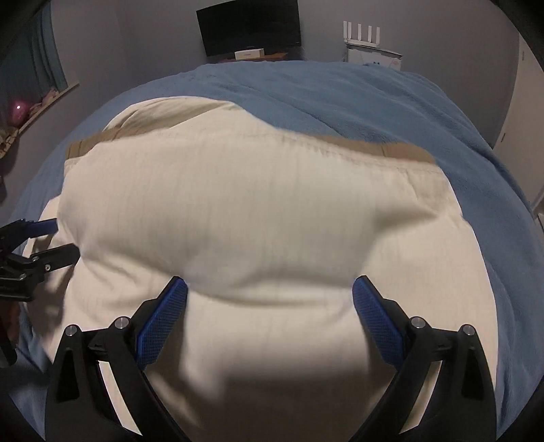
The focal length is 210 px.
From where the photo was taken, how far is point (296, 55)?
44.88 inches

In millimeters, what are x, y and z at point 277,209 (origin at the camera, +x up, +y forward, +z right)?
(7, 112, 4)

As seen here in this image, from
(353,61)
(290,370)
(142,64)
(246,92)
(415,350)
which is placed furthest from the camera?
(142,64)

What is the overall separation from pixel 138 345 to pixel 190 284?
59 millimetres

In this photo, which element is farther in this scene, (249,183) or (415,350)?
(249,183)

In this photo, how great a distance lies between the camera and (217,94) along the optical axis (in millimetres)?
426

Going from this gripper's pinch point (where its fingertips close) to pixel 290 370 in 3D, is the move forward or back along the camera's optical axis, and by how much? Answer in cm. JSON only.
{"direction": "back", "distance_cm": 4.2}

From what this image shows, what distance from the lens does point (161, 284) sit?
0.111 metres

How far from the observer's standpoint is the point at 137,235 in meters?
0.111

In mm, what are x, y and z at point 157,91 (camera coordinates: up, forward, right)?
(476, 574, -413)

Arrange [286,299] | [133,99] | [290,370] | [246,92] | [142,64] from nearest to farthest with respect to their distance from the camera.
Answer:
[290,370]
[286,299]
[246,92]
[133,99]
[142,64]

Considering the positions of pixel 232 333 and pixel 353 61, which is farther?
pixel 353 61

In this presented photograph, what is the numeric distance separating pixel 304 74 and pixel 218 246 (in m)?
0.550

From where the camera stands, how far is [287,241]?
0.362 ft

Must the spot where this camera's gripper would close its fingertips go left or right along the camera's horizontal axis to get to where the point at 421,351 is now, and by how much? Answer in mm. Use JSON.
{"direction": "right", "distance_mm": 50}

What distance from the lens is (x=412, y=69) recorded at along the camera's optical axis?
0.950 metres

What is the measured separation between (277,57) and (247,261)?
1407 millimetres

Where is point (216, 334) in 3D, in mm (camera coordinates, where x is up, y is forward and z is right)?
(-61, 100, -30)

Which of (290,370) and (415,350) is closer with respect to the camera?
(415,350)

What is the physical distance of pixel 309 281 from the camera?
112 millimetres

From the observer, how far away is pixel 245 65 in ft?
1.919

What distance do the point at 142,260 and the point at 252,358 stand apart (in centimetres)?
8.9

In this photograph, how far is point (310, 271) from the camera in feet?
0.365

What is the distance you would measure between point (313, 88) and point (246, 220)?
42.0cm

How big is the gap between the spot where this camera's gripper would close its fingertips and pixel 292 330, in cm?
3.8

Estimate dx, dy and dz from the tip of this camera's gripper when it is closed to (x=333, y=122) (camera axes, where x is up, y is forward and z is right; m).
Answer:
(0.195, 0.168, 0.100)

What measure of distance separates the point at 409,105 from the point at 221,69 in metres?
0.619
